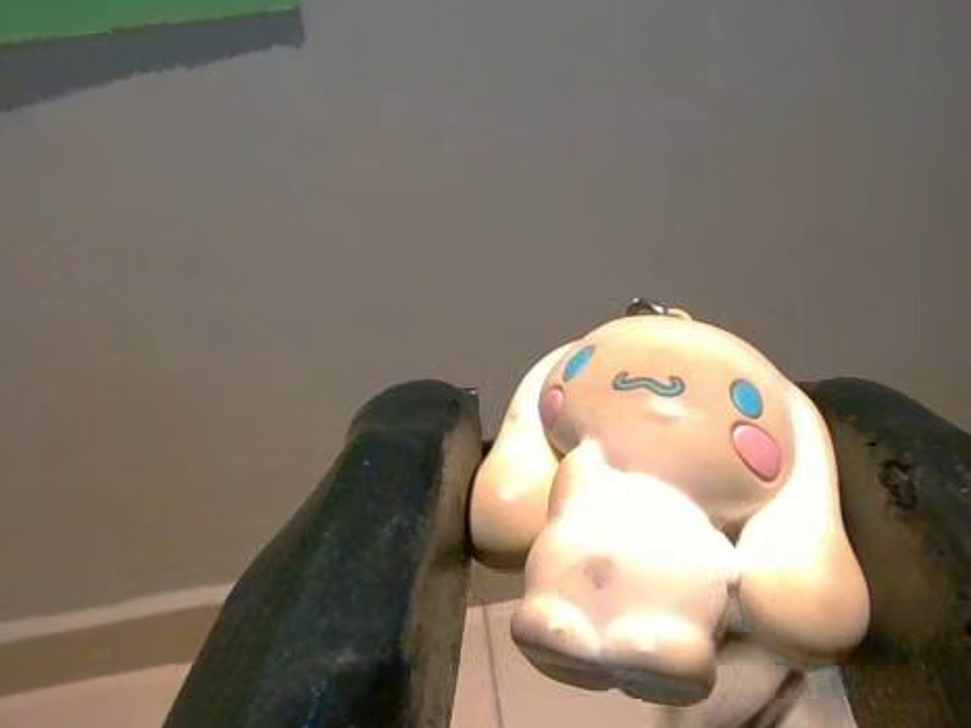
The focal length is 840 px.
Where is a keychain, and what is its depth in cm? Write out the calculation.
Pixel: (657, 495)
Edges: (481, 463), (852, 551)
Size in the image = sqrt((852 - 481)^2 + (551 - 463)^2) = 381 px
Physical size ≈ 3.8 cm
Distance from the camera = focal length * physical size / size in the image = 840 * 3.8 / 381 = 8.4 cm
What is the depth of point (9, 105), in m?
0.54
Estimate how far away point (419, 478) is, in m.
0.07
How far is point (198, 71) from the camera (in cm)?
54.1
